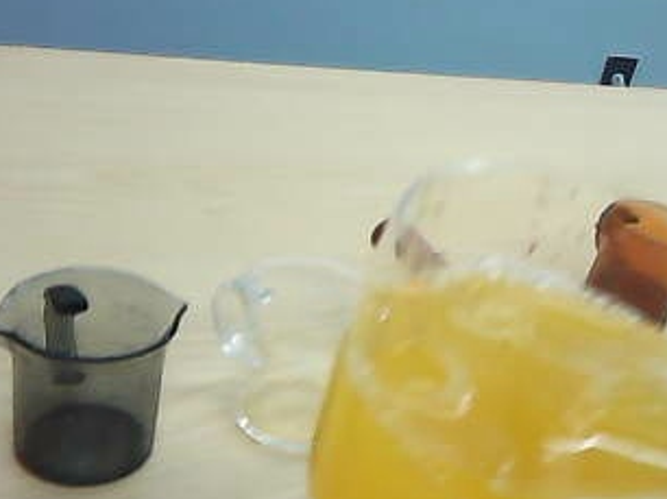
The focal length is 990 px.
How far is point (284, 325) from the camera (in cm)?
48.0
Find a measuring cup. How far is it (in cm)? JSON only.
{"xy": [83, 330], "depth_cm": 37.9}
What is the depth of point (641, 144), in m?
0.825
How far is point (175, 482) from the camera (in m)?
0.375
